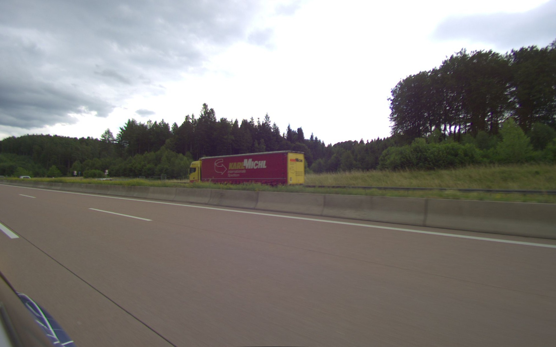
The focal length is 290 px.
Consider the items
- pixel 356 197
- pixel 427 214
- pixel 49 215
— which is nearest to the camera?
pixel 427 214

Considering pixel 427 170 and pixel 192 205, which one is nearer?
pixel 192 205

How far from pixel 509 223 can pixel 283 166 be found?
66.7ft

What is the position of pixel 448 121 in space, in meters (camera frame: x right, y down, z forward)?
(47.53, -13.35, 78.48)

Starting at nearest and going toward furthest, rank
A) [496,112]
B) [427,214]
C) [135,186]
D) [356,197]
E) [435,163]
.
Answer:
[427,214] < [356,197] < [135,186] < [435,163] < [496,112]

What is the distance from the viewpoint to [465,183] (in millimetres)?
26459

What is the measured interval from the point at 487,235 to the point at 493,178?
978 inches

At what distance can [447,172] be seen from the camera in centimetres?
3020

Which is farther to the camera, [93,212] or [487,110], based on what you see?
[487,110]

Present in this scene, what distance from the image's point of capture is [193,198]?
1632 cm

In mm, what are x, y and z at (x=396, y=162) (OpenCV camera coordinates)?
(15193, -1164, 35663)

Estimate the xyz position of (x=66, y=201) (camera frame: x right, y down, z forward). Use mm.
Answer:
(-12493, 1733, 17431)

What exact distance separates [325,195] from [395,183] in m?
22.2

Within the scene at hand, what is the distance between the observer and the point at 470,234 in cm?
700

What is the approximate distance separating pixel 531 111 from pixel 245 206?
79.8 meters

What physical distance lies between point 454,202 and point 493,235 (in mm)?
1388

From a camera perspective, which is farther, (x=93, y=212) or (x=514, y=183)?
(x=514, y=183)

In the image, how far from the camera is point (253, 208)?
13007 mm

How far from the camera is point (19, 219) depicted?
10180 mm

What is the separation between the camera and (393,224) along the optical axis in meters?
8.58

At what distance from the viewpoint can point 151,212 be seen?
38.3 ft

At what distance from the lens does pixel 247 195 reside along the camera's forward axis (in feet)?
44.7

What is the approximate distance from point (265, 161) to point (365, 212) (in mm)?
19396
